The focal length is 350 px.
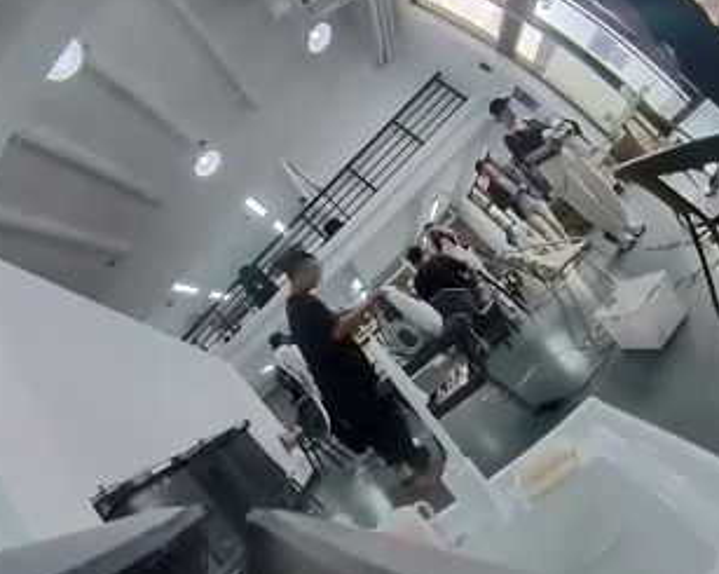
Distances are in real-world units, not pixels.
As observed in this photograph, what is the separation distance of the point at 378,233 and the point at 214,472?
5.460 metres

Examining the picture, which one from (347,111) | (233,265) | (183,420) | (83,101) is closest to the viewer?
(183,420)

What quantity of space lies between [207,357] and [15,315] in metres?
2.377

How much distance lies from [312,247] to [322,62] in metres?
3.666

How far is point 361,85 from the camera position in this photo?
6.651 m

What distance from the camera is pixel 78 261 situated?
5.405 metres

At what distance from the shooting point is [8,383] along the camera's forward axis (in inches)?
28.74

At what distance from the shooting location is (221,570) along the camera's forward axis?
3.512 ft

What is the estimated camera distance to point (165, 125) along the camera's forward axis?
5.321m

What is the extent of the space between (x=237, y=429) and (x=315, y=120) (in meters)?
6.252

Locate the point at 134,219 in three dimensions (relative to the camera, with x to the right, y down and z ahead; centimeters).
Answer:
(-432.6, -151.7, 611.4)

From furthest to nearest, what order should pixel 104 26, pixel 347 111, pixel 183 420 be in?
pixel 347 111 → pixel 104 26 → pixel 183 420

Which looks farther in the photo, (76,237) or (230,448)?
(76,237)

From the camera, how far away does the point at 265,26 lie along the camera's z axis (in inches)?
209.43

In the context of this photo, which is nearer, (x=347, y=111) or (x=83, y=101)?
(x=83, y=101)

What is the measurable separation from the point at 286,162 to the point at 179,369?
4.960 meters

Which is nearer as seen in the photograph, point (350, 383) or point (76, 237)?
point (350, 383)

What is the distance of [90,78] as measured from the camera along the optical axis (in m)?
3.674

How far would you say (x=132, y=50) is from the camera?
3.874m

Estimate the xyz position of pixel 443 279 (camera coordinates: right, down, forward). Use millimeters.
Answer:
(772, -70, 3424)

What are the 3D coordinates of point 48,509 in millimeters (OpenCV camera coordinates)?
(-783, 589, 572)

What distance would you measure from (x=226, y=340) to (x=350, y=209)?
341.2 cm

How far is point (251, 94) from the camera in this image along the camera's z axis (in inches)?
244.36
